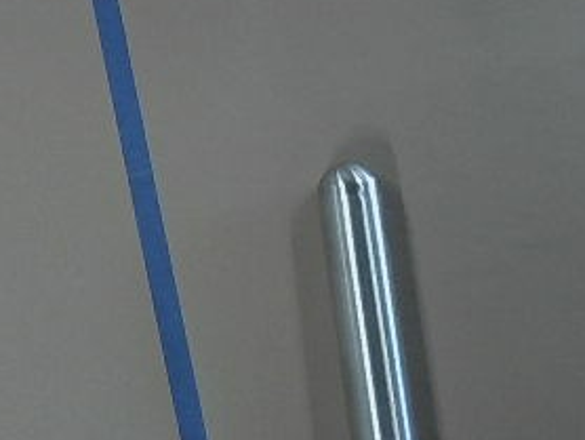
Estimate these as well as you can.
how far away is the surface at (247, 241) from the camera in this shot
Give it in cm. 38.0
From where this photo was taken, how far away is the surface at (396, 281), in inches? 15.2
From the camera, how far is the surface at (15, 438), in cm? 37.0
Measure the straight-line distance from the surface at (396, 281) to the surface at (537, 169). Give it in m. 0.073
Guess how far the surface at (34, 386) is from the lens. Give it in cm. 37.1
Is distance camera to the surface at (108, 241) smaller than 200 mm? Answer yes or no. No
